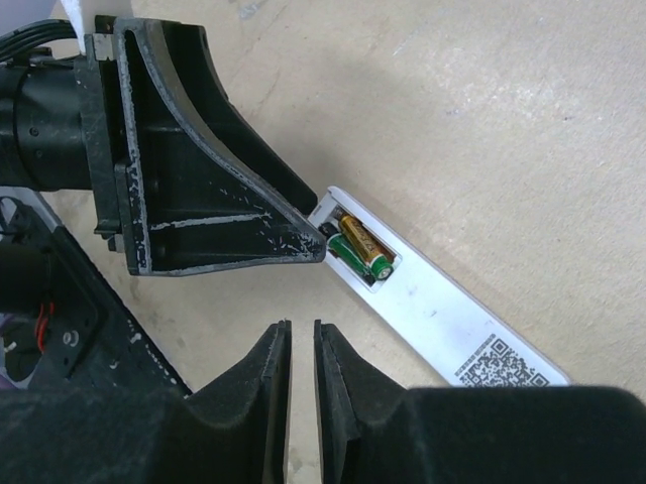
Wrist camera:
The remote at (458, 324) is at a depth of 7.7 inches.
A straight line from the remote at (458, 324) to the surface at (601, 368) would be 2.3 inches long.
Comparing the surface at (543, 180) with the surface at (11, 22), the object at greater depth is the surface at (11, 22).
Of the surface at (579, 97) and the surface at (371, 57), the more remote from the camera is the surface at (371, 57).
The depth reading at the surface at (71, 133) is 7.0 inches.
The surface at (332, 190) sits 9.6 inches from the camera.
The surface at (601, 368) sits 7.3 inches from the camera.
